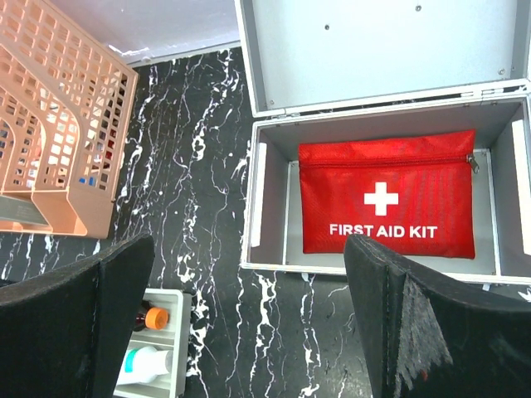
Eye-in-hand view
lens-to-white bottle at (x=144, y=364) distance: 42.8 cm.
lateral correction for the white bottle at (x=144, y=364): Left.
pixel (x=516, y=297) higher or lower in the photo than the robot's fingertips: Lower.
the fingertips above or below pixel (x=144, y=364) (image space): Above.
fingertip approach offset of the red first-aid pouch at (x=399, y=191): 14.9 cm.
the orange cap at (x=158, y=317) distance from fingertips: 35.9 cm.
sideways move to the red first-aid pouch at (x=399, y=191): 15.5 cm to the right.
